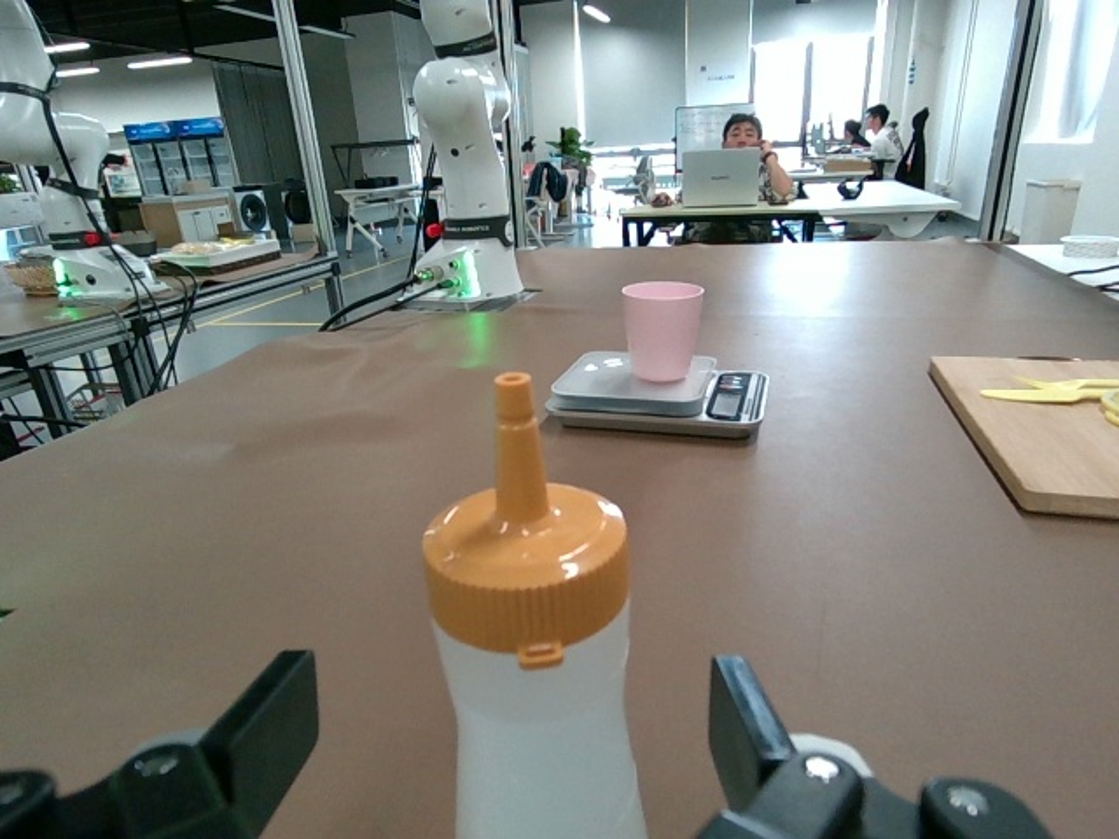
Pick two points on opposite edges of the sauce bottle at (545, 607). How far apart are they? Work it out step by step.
Actual size ≈ 4.9 cm
Endpoints: (432, 614), (628, 602)
Size in pixels = sqrt((628 - 432)^2 + (614 - 602)^2) = 196 px
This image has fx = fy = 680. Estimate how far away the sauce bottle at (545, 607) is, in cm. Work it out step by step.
Depth = focal length * actual size / size in pixels = 680 * 4.9 / 196 = 17.0 cm
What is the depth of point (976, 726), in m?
0.297
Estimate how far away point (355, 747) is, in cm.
30.6
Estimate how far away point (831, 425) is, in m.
0.622
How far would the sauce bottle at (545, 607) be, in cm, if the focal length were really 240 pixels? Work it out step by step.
Depth = focal length * actual size / size in pixels = 240 * 4.9 / 196 = 6.0 cm
